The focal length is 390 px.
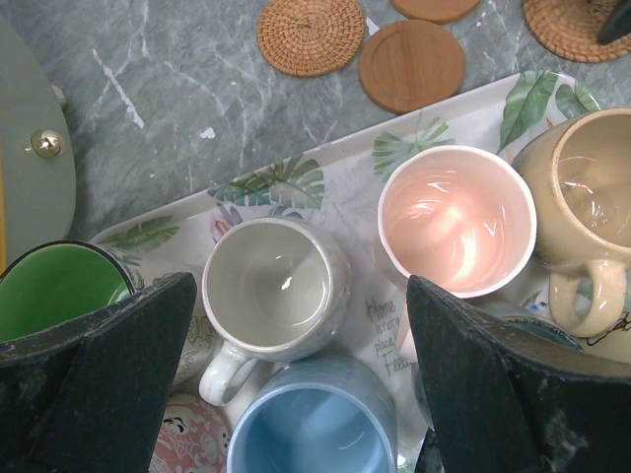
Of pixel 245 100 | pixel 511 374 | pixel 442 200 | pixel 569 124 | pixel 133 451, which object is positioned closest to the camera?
pixel 511 374

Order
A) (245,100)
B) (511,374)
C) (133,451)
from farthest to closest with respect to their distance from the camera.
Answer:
1. (245,100)
2. (133,451)
3. (511,374)

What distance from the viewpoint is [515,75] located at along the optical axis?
0.308 m

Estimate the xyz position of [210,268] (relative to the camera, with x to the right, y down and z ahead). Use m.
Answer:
(-0.062, 0.017, 0.229)

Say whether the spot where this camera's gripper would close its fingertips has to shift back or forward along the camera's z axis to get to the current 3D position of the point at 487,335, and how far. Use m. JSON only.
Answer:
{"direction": "back", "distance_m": 0.063}

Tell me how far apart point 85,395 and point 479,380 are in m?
0.084

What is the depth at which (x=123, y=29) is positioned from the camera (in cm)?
38.0

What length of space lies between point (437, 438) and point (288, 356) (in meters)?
0.127

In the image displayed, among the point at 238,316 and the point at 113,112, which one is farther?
the point at 113,112

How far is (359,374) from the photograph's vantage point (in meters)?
0.255

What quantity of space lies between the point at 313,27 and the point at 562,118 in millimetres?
228

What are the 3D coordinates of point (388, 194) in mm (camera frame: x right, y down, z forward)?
(45, -27, 232)

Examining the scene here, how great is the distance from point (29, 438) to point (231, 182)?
0.269m

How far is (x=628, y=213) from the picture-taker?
0.264 metres

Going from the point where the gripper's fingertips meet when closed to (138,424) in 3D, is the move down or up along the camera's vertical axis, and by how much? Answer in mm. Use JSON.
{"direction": "down", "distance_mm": 32}

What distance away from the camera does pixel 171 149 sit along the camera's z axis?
0.350 m

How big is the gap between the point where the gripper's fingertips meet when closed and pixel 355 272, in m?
0.156

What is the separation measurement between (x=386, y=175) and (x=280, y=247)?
0.108 m

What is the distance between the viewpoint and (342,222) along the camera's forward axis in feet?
1.023

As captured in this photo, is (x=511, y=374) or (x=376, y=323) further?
(x=376, y=323)

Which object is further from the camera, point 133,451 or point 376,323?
point 376,323

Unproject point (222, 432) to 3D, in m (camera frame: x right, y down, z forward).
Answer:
(-0.065, 0.135, 0.269)

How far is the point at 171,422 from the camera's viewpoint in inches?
9.29

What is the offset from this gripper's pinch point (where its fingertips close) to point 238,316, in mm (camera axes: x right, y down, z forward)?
(-51, 32, 102)

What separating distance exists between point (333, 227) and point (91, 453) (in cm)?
24.4

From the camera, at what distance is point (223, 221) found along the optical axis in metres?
0.326

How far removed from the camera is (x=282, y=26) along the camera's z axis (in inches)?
14.00
